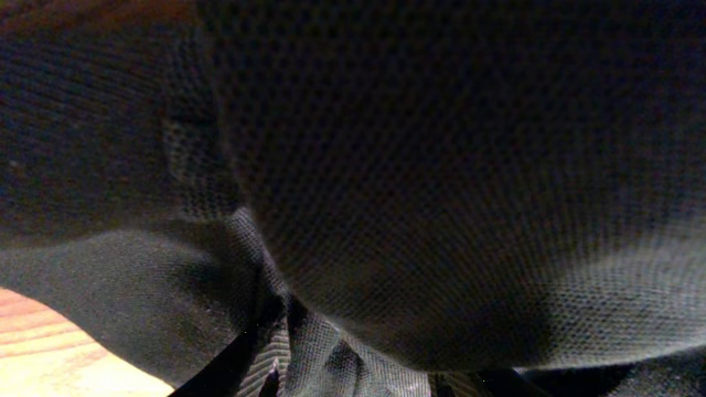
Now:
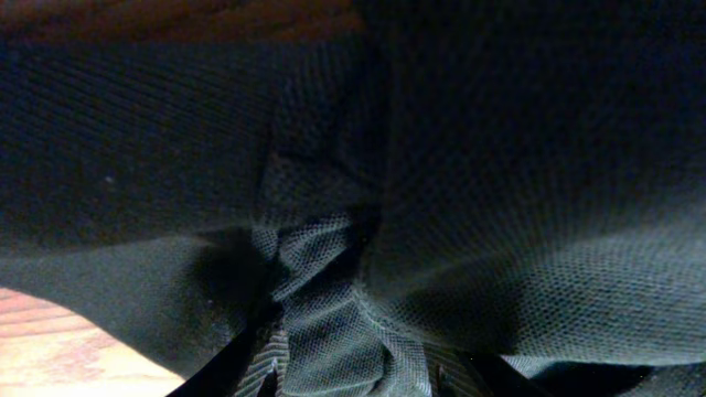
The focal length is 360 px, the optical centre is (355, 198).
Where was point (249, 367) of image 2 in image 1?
on the gripper
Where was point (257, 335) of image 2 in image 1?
on the gripper
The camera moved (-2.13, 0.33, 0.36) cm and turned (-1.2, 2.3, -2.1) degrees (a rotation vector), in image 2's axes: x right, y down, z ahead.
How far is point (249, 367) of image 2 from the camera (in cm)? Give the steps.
Match in image 1: it moves with the camera, so can't triangulate
Estimated depth ≈ 6.6 cm
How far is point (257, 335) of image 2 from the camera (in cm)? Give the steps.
Match in image 1: it moves with the camera, so can't triangulate
Estimated depth ≈ 7.5 cm
